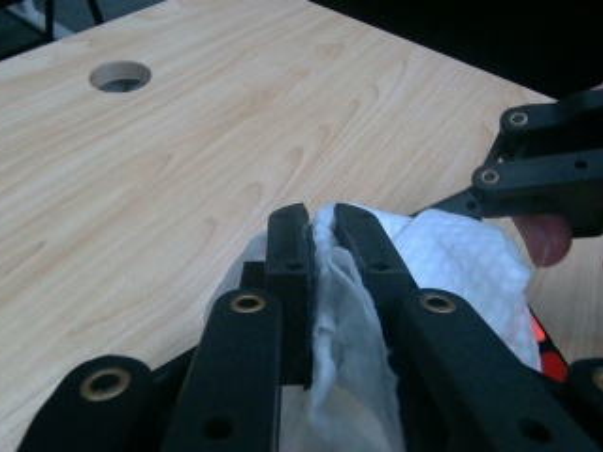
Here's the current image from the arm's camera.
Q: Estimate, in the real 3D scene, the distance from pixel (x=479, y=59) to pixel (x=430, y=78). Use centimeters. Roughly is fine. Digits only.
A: 16
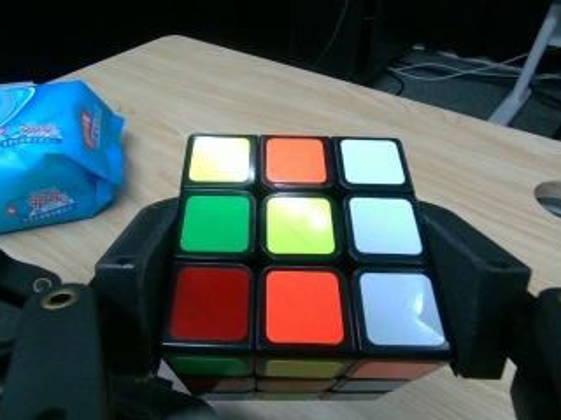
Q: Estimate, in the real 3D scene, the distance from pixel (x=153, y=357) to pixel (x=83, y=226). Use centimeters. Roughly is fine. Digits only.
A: 24
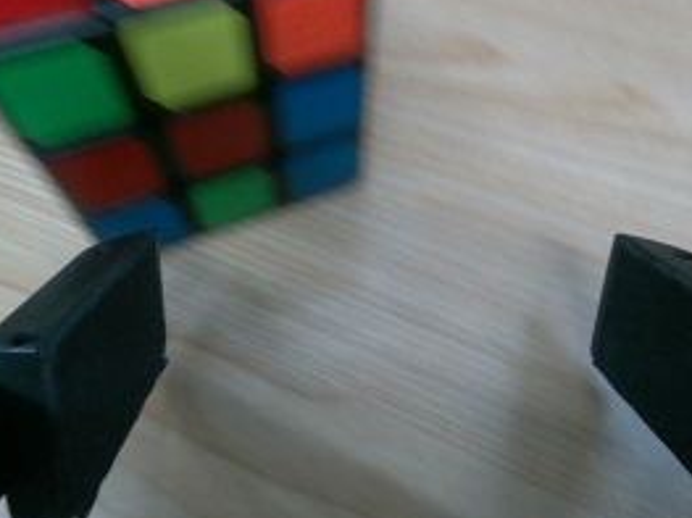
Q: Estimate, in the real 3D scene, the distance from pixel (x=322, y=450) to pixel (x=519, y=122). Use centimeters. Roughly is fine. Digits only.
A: 9
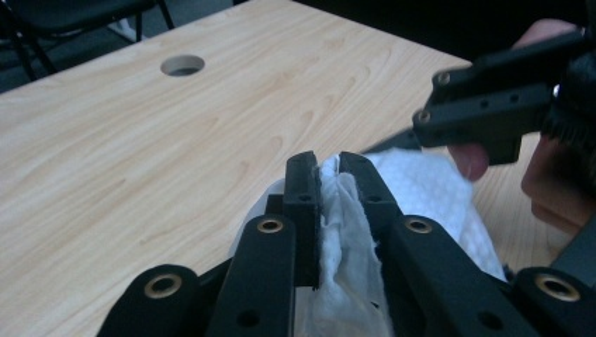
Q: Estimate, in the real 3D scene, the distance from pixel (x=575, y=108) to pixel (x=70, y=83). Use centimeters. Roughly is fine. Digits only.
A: 41
